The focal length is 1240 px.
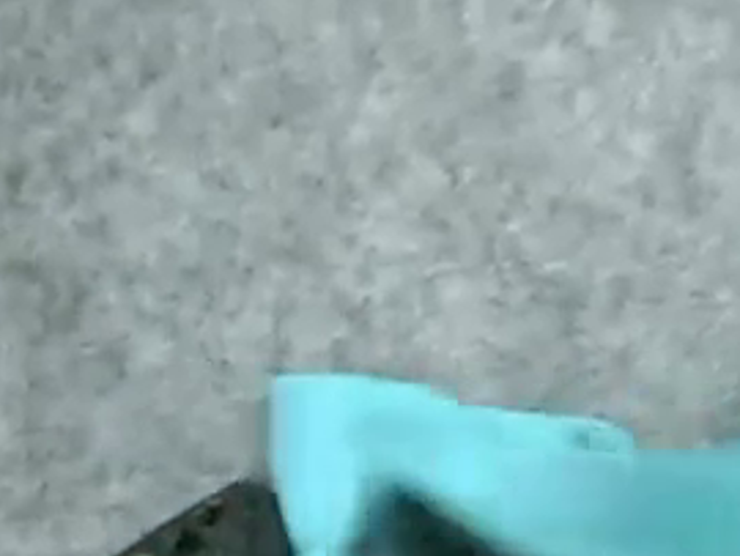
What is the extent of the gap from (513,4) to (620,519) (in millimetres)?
53

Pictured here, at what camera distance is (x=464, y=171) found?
0.13 meters

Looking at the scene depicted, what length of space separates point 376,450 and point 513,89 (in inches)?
1.54

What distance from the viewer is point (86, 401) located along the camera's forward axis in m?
0.12

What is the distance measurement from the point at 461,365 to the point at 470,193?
18mm

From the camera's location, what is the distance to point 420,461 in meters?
0.13

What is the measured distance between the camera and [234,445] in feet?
0.40

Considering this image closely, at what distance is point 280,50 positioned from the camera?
0.399 feet

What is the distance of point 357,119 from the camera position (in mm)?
124

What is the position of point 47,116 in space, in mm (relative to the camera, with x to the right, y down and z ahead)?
(-30, -15, 116)

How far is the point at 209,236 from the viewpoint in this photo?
0.396ft

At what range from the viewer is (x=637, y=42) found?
0.13 meters

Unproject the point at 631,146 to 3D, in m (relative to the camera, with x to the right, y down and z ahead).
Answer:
(0.027, -0.014, 0.133)

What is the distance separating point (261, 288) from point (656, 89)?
4.6 centimetres

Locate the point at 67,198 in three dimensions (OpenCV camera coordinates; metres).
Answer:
(-0.028, -0.007, 0.117)

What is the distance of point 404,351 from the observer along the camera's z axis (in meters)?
0.13
